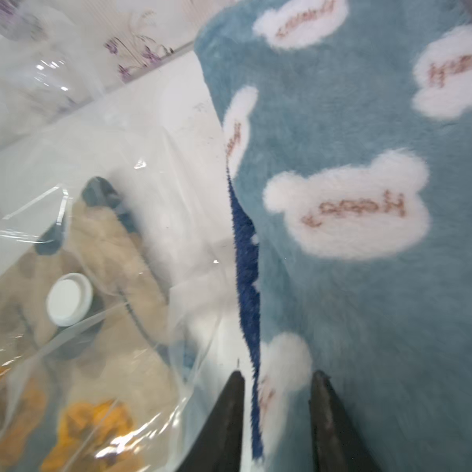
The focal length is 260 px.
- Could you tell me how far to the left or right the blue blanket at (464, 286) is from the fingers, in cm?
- Right by 6.7 cm
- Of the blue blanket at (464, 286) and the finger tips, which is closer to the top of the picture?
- The blue blanket at (464, 286)
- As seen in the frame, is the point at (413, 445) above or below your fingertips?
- Below
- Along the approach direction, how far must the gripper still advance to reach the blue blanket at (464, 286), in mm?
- Around 13 mm
